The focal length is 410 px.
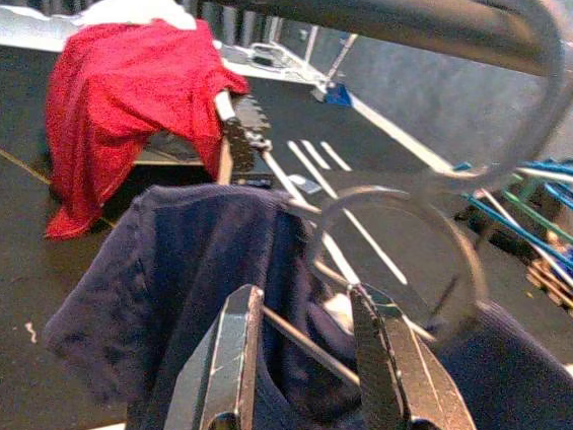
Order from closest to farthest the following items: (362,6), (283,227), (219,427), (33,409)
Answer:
(219,427)
(362,6)
(283,227)
(33,409)

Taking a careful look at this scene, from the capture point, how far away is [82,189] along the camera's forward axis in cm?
117.3

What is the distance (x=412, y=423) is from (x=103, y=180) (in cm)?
119.6

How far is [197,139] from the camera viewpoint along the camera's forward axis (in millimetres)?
1165

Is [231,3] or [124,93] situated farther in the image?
[124,93]

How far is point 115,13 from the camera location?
150.9 cm

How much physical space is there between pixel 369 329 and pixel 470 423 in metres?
0.03

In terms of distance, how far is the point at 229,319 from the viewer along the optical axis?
0.298ft

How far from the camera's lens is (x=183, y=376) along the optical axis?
79 mm

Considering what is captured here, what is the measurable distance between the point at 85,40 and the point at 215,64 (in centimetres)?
49.4

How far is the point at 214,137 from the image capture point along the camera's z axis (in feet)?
3.86

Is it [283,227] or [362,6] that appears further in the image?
[283,227]

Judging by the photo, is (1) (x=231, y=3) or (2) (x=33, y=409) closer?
(1) (x=231, y=3)

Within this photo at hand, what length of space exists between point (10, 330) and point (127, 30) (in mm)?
1029

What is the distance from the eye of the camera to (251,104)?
1366mm

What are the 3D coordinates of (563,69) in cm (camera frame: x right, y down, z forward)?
(8.9, -4.7, 13.4)

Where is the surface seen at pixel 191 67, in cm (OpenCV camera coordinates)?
(-29.8, -46.3, 128.5)

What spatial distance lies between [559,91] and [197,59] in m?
1.35

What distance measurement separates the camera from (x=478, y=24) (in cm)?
12.1

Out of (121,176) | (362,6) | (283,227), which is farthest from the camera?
(121,176)

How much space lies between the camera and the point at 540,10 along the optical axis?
0.13 m

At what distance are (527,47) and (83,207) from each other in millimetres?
1271

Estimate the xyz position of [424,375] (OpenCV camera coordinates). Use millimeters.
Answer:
(26, 30, 77)
